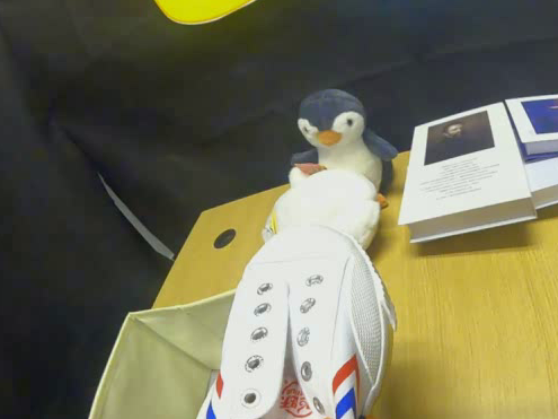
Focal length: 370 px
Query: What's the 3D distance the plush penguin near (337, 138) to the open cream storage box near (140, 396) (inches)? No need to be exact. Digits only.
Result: 19
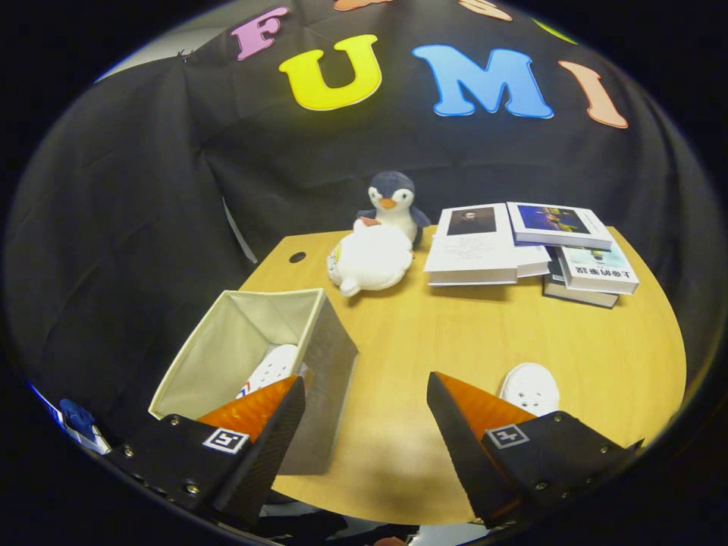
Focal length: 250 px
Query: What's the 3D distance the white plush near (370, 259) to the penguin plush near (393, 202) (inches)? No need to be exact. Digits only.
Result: 6
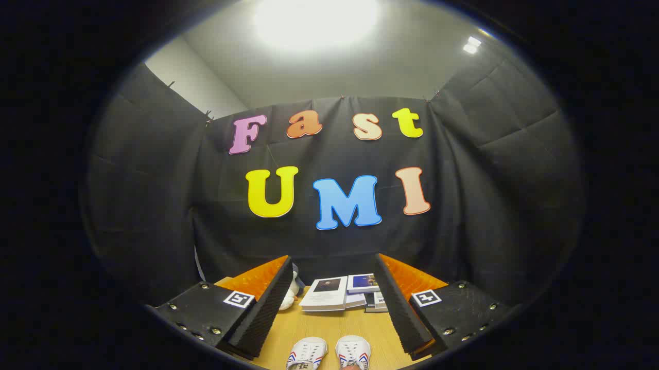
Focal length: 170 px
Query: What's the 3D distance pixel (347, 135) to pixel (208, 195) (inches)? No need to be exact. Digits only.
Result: 41
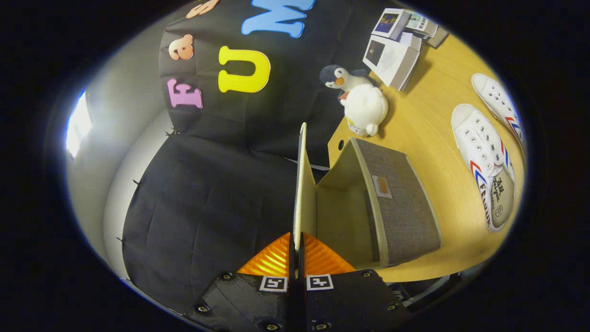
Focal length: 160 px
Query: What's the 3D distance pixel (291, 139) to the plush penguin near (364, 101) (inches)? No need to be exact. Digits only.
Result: 27
